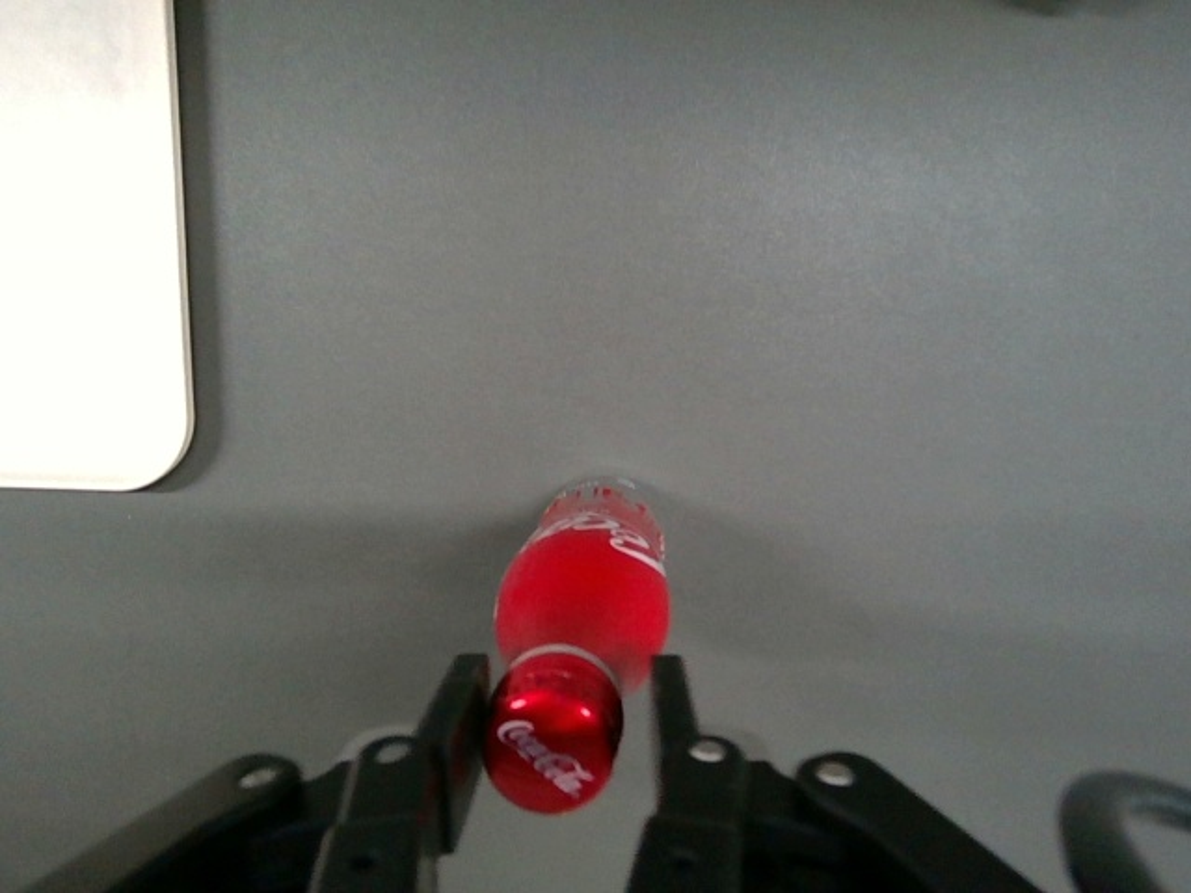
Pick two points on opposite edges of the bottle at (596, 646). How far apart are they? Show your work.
True span ≈ 4.0 cm
Edges: (497, 638), (658, 651)
Span in pixels = √((658 - 497)² + (651 - 638)²) = 162 px
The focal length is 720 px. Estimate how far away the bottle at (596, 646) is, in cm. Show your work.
Depth = focal length × true span / span in pixels = 720 × 4.0 / 162 = 17.8 cm
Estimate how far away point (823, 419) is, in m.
0.31
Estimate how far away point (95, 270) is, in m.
0.30
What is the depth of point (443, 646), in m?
0.32
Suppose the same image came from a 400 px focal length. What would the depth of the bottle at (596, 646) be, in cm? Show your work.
Depth = focal length × true span / span in pixels = 400 × 4.0 / 162 = 9.9 cm
